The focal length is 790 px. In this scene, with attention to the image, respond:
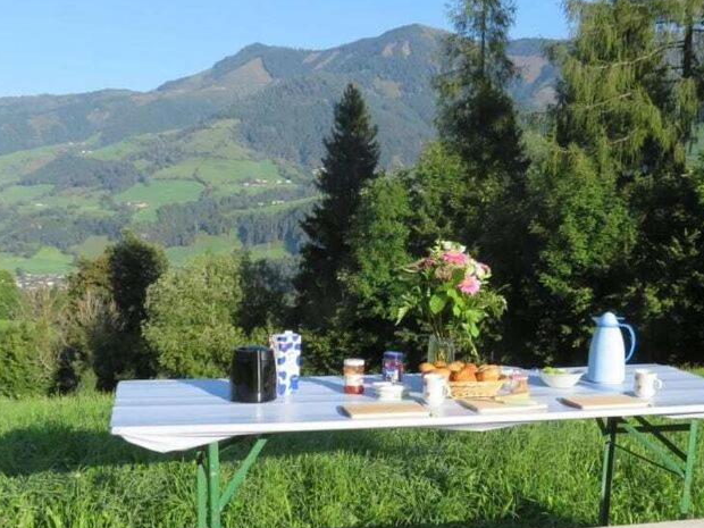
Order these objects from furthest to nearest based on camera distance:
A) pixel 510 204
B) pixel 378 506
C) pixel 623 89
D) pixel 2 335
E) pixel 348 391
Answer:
pixel 2 335 > pixel 510 204 > pixel 623 89 > pixel 378 506 > pixel 348 391

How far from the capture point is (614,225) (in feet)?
57.2

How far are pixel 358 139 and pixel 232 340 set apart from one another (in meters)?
14.4

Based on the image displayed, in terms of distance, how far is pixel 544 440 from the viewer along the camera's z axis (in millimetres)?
4919

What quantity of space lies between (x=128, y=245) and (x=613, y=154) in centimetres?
2053

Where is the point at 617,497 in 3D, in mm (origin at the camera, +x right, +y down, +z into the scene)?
(1410, 1242, 4030)

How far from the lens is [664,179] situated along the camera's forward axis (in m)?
17.2

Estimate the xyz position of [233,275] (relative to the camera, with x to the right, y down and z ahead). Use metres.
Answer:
(-3.85, 0.40, 25.92)

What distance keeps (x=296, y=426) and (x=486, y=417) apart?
2.30 ft

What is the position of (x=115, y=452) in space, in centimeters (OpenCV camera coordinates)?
(-137, 110, 458)

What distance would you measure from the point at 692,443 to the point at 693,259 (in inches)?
530

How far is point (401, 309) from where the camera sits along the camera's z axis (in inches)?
118

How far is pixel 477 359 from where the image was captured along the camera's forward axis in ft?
11.3

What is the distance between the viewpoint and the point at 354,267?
24185 mm

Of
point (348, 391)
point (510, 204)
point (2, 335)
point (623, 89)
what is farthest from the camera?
point (2, 335)

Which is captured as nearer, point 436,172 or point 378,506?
point 378,506

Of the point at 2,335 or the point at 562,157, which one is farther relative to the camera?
the point at 2,335

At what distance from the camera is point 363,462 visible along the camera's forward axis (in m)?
4.36

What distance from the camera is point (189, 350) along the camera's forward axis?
23.3 metres

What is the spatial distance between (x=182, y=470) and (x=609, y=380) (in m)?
2.21

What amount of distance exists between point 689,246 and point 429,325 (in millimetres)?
14068

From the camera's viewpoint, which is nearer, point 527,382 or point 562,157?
point 527,382

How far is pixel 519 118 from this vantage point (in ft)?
73.9
